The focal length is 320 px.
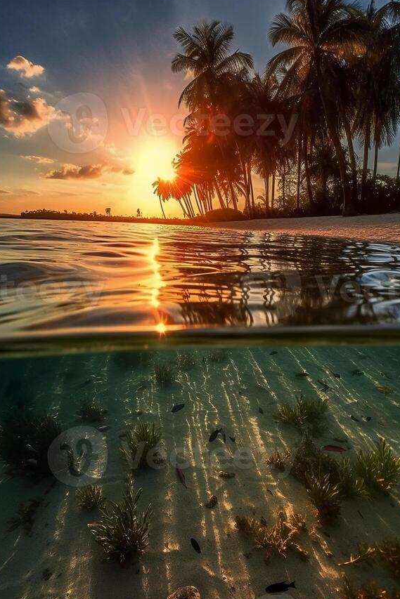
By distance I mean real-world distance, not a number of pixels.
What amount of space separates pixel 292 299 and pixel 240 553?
4.07 metres

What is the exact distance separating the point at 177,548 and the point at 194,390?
17.3ft

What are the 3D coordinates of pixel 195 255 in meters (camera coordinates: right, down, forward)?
(-0.08, -0.94, 6.70)

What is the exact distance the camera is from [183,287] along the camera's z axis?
3.98 meters

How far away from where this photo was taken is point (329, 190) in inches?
1295

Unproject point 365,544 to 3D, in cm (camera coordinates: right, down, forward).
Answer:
(255, 378, 482)

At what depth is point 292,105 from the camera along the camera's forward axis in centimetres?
2672

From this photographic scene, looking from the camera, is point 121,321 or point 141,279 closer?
point 121,321

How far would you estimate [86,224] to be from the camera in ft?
61.4

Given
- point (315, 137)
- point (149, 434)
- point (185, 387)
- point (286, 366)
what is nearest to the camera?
point (149, 434)

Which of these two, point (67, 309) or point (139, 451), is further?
point (139, 451)

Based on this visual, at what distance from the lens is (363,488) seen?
229 inches

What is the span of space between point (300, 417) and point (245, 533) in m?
3.59

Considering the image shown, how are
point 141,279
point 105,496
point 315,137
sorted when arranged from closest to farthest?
point 141,279
point 105,496
point 315,137

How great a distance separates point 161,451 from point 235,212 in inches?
1247

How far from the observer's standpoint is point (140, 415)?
8.92m

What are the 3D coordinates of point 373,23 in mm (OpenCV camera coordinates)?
(11066, -17589, 19901)

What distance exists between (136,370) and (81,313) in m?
9.50

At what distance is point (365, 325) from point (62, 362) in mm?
17992

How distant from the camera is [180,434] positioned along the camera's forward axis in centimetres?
786

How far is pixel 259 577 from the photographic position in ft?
14.6

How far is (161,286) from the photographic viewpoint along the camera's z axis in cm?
403

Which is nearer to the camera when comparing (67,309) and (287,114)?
(67,309)
